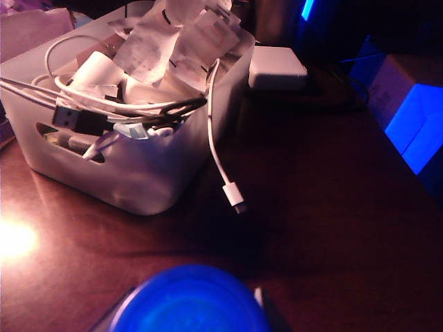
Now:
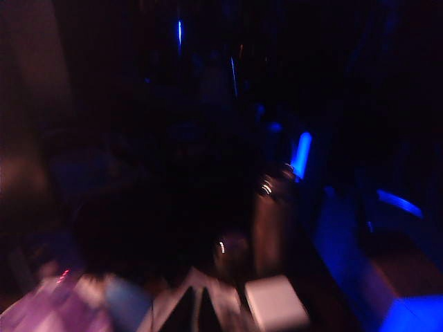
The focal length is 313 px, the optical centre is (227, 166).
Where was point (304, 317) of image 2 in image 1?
[303, 74]
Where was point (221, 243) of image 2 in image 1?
out of view
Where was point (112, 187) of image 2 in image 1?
out of view
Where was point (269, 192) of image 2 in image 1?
out of view
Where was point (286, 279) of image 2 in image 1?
[287, 48]
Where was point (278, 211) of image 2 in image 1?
out of view
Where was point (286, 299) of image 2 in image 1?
[285, 59]
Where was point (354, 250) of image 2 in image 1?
[366, 49]
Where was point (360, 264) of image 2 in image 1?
[369, 63]
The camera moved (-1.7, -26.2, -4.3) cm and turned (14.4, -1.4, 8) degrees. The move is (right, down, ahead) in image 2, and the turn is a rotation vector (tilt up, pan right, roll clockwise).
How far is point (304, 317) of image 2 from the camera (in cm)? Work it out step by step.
Match in image 1: (303, 74)
Lens distortion: small
Corrected for the turn = (303, 74) rotated by (-14.4, 1.4, -8) degrees = (300, 145)
Parallax in y = 145 − 317 = -172 px
Pixels from centre = 145 − 166 = -21 px
Depth = (focal length × move down − pixels from centre × move ahead) / parallax = (313 × (-26.2) − (-21) × (-4.3)) / (-172) = (-8200.6 − 90.3) / (-172) = -8290.9 / (-172) = 48.2 cm
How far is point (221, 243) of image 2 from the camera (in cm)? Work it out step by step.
Match in image 1: out of view, so can't triangulate
Depth ≈ 56.1 cm
